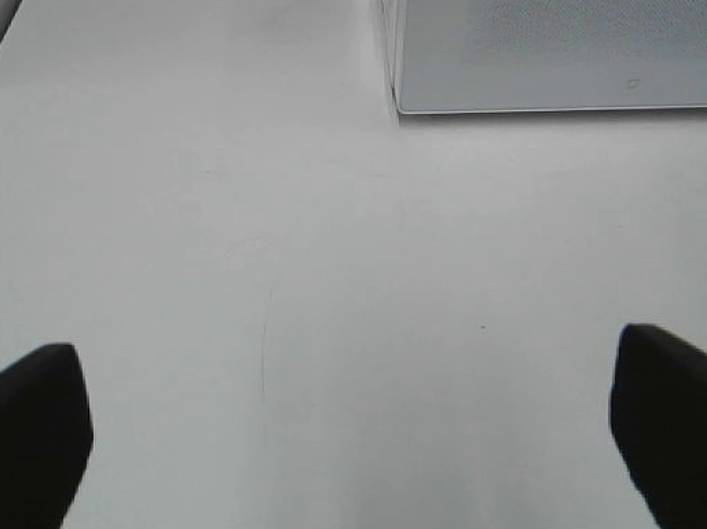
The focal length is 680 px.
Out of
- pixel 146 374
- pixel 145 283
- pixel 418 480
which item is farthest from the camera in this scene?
pixel 145 283

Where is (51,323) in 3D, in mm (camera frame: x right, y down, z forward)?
(-186, 36, 422)

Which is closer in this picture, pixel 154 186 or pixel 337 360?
pixel 337 360

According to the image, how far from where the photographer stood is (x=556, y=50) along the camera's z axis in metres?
0.48

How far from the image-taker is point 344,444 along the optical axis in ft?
1.23

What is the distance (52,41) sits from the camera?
1.989ft

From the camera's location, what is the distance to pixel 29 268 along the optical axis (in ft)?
1.47

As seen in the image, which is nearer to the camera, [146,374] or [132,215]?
[146,374]

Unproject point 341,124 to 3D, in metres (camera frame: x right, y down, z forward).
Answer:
(-0.009, -0.112, 0.536)

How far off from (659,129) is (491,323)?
235 mm

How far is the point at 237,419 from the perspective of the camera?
1.257 ft

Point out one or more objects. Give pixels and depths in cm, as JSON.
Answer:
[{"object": "worktop", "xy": [329, 326], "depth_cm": 42.1}]

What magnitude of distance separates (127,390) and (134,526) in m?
0.08

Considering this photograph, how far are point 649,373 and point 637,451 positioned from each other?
0.01 metres

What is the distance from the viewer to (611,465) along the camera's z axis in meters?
0.37

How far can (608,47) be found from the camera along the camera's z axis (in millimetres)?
485

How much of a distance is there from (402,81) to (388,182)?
0.08 m

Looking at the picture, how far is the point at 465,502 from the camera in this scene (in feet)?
1.17
